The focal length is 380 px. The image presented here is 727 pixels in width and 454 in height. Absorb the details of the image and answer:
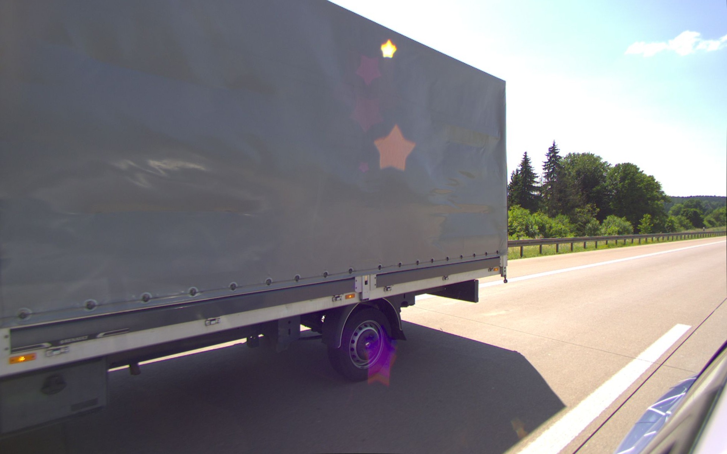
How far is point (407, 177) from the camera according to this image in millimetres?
3487

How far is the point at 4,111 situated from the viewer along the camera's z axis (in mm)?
1965

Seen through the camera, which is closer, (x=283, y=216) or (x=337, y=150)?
(x=283, y=216)

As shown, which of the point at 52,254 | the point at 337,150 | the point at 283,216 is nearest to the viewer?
the point at 52,254

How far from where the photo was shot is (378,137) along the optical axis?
3.25 m

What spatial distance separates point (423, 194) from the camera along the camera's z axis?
364cm

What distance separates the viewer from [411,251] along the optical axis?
3.62 metres

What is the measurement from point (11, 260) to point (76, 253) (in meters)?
0.26

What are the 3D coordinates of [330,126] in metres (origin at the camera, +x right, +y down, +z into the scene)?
(-0.22, -0.73, 2.95)

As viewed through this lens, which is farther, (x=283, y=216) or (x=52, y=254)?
(x=283, y=216)

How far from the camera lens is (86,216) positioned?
2.16 m

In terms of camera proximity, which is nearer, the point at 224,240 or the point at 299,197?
the point at 224,240

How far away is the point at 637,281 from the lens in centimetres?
978

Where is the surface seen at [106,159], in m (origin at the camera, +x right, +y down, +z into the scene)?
(-1.50, -0.36, 2.24)

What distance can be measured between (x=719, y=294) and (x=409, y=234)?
28.0ft

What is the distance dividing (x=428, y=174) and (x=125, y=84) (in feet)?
8.37

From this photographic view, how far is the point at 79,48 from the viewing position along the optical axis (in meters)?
2.06

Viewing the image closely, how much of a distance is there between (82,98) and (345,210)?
1.86 m

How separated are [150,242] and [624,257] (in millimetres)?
19184

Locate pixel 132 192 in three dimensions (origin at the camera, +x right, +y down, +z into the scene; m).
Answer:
(-1.36, -0.18, 2.26)

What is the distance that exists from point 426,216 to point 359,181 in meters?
0.90

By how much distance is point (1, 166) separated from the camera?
6.36 ft

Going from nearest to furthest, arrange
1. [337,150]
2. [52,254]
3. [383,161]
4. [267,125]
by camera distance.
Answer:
[52,254] < [267,125] < [337,150] < [383,161]
